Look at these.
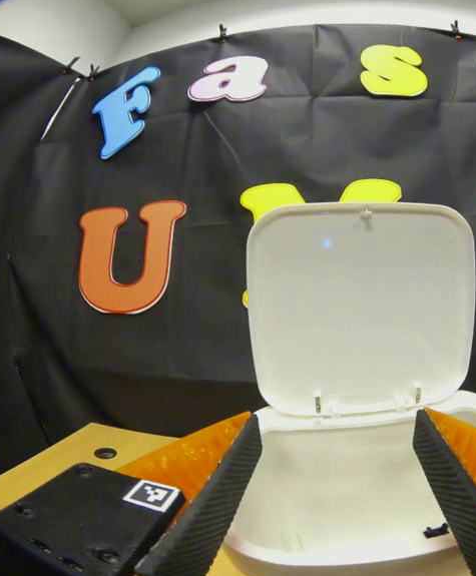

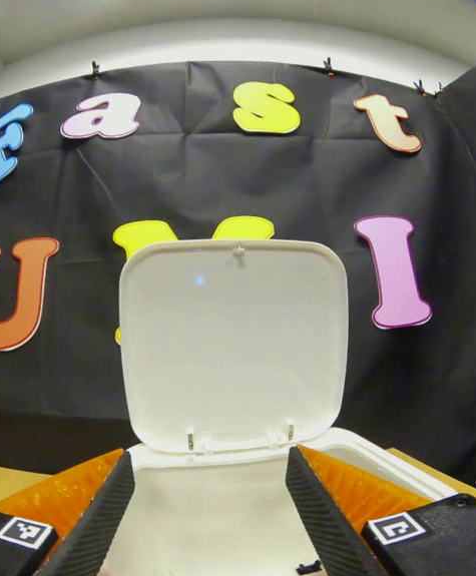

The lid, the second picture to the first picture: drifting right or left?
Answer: right
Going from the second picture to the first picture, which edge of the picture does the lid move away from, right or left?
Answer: left
